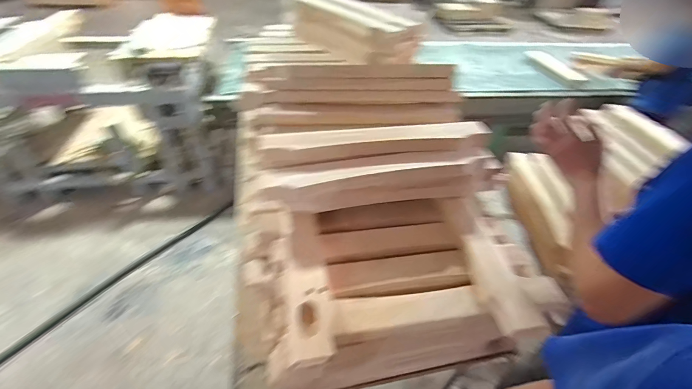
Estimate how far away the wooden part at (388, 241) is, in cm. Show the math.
Edges: (319, 249), (453, 235)
True span ≈ 28.0 cm
Span in pixels = √((453 - 319)² + (249 - 235)²) = 135 px
Focal length ≈ 320 px
Distance from the camera = focal length · true span / span in pixels = 320 · 28.0 / 135 = 66.4 cm
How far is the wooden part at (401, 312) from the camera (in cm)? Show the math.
Edges: (333, 324), (477, 302)
True span ≈ 25.3 cm
Span in pixels = √((477 - 333)² + (324 - 302)²) = 146 px
Distance from the camera = focal length · true span / span in pixels = 320 · 25.3 / 146 = 55.5 cm
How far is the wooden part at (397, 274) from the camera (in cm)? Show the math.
Edges: (328, 284), (465, 267)
True span ≈ 26.8 cm
Span in pixels = √((465 - 328)² + (284 - 267)²) = 138 px
Distance from the camera = focal length · true span / span in pixels = 320 · 26.8 / 138 = 62.1 cm
